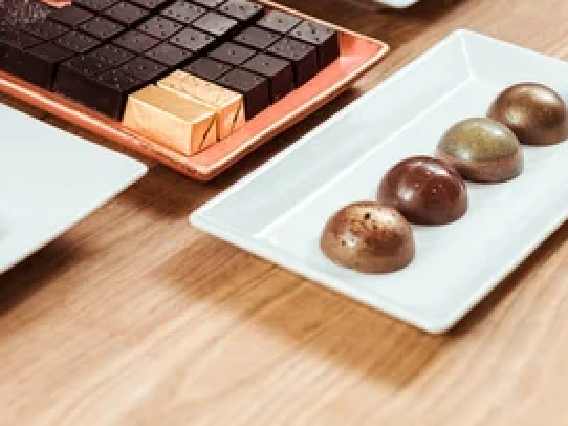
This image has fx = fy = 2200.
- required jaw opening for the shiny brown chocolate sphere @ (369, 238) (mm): 33
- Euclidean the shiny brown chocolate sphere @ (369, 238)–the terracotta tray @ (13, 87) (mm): 171
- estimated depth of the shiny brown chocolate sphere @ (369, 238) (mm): 785
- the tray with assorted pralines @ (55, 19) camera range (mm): 913
